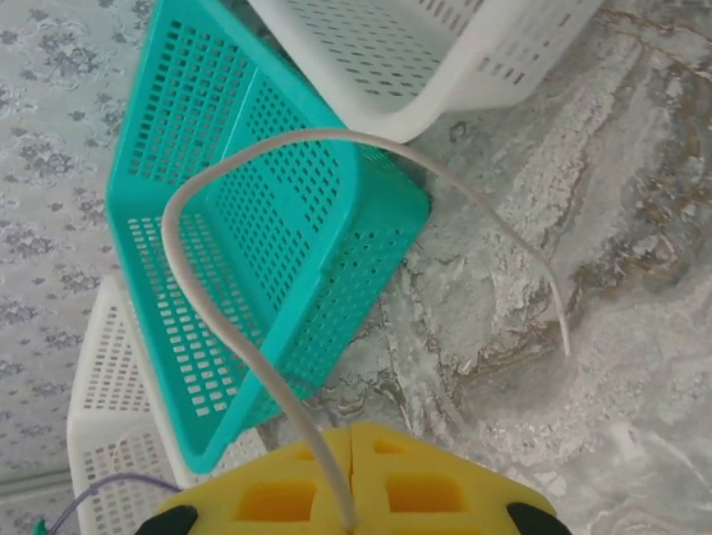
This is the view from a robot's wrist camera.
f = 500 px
What's the camera depth reading for point (607, 119)?
[1] 48 mm
[2] 142 mm
[3] 82 mm
[4] 246 mm
Answer:
[4] 246 mm
Distance of point (549, 85) relative to point (607, 119)?
[1] 59 mm
[2] 40 mm
Answer:
[2] 40 mm
Which is closer to the camera if you compare point (143, 296) and point (481, 40)?
[1] point (481, 40)
[2] point (143, 296)
Answer:
[1] point (481, 40)
Depth to point (549, 85), please.
[1] 270 mm
[2] 564 mm
Answer:
[1] 270 mm
How far does the camera sit from point (210, 277)?
[1] 486 mm
[2] 698 mm
Answer:
[1] 486 mm
Say the depth of point (40, 325).
[1] 651 mm
[2] 405 mm
Answer:
[1] 651 mm
